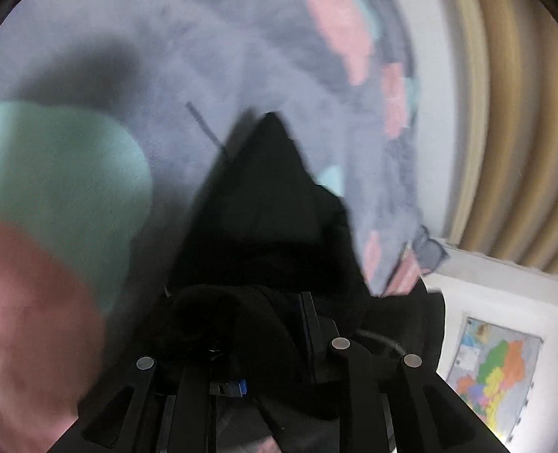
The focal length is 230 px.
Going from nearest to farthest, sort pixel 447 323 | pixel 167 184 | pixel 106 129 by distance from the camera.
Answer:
pixel 106 129 → pixel 167 184 → pixel 447 323

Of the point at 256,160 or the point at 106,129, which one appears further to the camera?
the point at 256,160

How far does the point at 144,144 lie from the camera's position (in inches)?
4.22

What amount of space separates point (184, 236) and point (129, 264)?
0.134 ft

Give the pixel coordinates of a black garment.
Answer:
(268,214)

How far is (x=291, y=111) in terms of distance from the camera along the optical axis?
0.202 metres

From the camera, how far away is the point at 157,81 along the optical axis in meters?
0.100

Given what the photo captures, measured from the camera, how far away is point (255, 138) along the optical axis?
0.528 feet

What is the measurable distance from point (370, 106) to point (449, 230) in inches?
35.88

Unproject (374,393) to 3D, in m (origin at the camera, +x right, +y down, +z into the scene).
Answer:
(0.028, 0.049, 0.051)

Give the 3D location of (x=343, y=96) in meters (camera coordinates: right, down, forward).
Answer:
(0.085, -0.174, 0.270)

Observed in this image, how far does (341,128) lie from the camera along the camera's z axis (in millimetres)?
289

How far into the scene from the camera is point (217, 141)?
0.147m

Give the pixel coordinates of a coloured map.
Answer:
(492, 373)

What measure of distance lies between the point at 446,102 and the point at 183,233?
0.787 metres

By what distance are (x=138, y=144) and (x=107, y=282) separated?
0.256 feet

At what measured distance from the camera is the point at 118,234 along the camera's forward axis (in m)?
0.105

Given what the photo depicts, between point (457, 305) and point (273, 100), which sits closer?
point (273, 100)

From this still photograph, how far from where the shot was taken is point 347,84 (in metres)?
0.272

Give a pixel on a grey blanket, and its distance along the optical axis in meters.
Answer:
(192, 61), 0.113 meters
